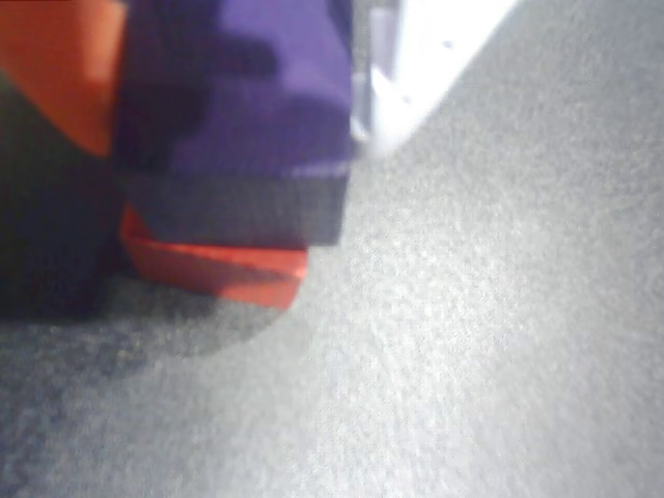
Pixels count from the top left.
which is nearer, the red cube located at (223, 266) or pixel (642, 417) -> The red cube located at (223, 266) is nearer.
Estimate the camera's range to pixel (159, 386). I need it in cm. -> Depth: 8.7 centimeters.
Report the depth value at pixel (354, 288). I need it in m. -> That's 0.098 meters.
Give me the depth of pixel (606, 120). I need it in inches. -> The camera is 4.7 inches from pixel (606, 120).
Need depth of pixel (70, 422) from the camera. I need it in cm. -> Roughly 8.3 centimeters from the viewpoint.
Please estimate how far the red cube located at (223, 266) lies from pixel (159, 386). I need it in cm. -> It comes to 2.1 centimeters.
